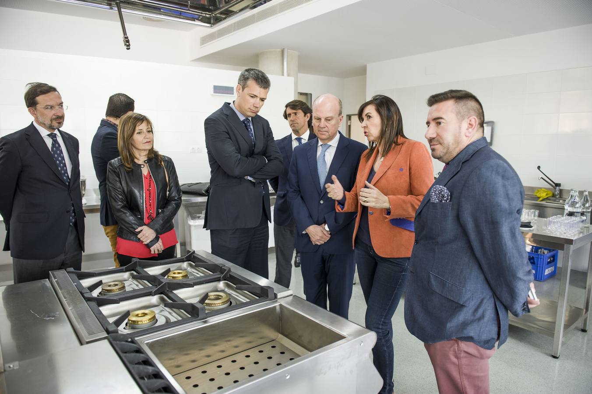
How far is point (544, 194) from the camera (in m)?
4.83
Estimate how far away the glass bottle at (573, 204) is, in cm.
327.9
